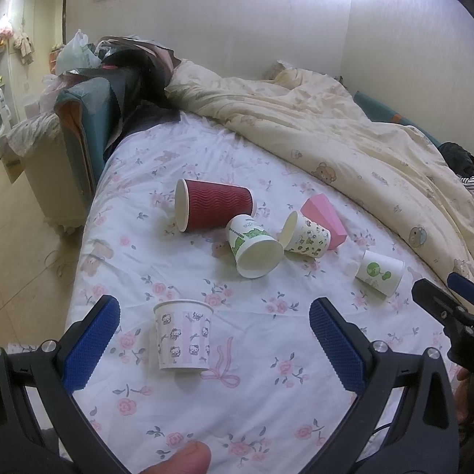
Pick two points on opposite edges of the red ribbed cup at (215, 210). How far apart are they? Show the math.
Physical span ≈ 7.2 cm
Edges: (215, 183), (215, 227)
Apparent span = 227 − 183 = 44 px
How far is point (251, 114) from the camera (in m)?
0.644
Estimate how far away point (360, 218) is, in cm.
43.1
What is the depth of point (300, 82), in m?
1.012
